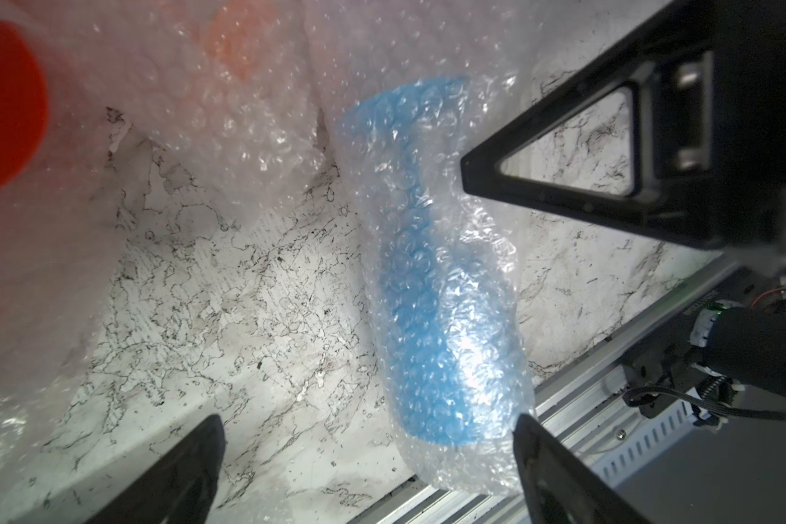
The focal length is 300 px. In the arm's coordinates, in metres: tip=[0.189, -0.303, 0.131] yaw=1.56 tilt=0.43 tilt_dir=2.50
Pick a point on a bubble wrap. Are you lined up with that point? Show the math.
Bubble wrap: at (396, 114)
Where the gripper would land: (316, 314)
Error right in the image ≈ 0.029 m
Error up in the image ≈ 0.104 m
Image right, in the arm's axes = (cos(yaw), sin(yaw)) = (cos(1.56), sin(1.56)) = (0.011, 1.000)
Image up, in the arm's axes = (-sin(yaw), cos(yaw)) = (-1.000, 0.011)
Move = error right · image right + error up · image up = 0.029 · (0.011, 1.000) + 0.104 · (-1.000, 0.011) = (-0.104, 0.030) m
Goal = tip + move = (0.189, -0.303) + (-0.104, 0.030) = (0.085, -0.273) m
Length of the move = √((-0.104)² + 0.030²) = 0.108 m
Lined up (within 0.02 m)? 0.108 ≥ 0.02, so no
